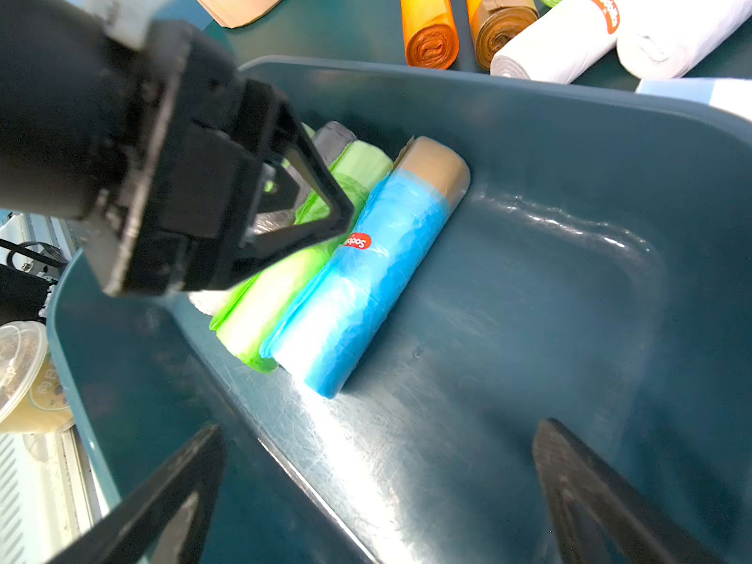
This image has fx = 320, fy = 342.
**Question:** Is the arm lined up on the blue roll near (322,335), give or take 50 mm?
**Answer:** yes

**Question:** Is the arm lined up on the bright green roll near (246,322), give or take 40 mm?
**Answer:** no

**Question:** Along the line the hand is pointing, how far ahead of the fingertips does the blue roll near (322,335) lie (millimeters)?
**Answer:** 71

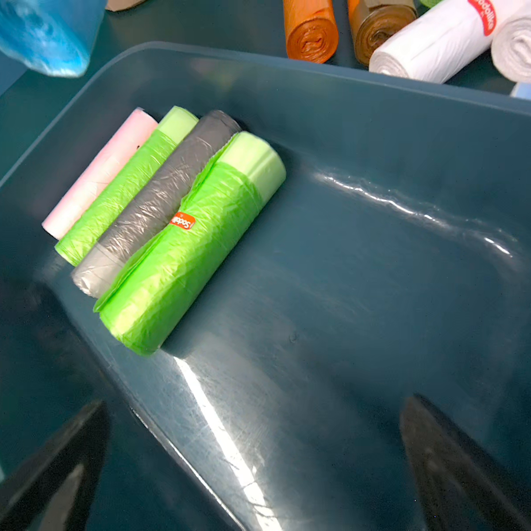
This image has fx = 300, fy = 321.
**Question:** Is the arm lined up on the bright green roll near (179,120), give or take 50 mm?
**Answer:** no

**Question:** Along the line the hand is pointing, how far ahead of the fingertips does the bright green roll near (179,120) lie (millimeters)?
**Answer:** 208

